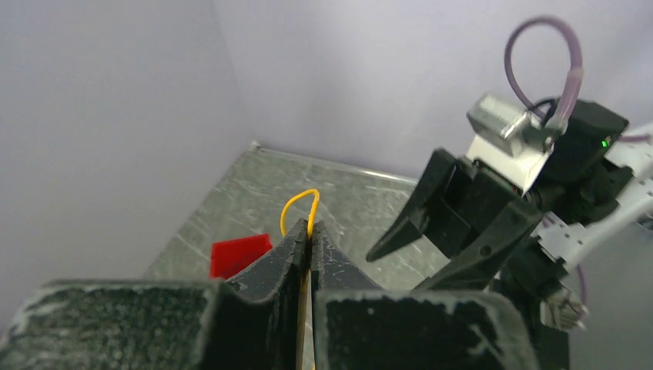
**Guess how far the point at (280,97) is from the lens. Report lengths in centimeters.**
88.9 cm

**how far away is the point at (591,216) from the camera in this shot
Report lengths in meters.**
0.336 m

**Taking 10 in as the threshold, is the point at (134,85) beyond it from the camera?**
yes

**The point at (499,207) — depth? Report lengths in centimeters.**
27.1 cm

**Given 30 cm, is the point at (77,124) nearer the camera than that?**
no

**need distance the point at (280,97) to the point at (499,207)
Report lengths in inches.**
28.3 in

